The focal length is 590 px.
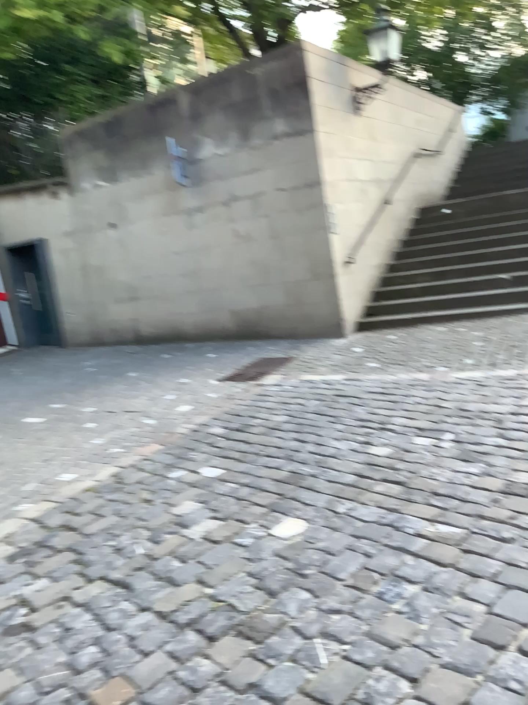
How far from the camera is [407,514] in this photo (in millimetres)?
2625

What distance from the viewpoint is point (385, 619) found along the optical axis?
195 cm

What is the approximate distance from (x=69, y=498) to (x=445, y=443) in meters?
2.25

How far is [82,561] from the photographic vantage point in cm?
272

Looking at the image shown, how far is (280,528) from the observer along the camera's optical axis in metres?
2.71

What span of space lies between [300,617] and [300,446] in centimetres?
175

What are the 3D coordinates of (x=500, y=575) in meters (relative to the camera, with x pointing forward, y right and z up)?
(2.10, 0.85, -0.83)

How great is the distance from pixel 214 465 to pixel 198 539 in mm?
971

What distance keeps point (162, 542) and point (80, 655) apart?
75 cm

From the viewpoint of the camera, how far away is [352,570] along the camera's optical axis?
7.46 ft

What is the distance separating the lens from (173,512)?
10.1 feet

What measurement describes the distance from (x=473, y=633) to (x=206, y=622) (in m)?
0.91

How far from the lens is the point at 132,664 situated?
6.44ft

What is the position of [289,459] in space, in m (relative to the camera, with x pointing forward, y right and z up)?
(3.58, 0.16, -0.70)

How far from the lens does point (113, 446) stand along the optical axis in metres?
4.39

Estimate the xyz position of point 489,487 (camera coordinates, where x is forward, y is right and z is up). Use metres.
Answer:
(2.74, 1.06, -0.67)

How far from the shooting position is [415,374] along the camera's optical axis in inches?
196

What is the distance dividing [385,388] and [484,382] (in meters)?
0.75
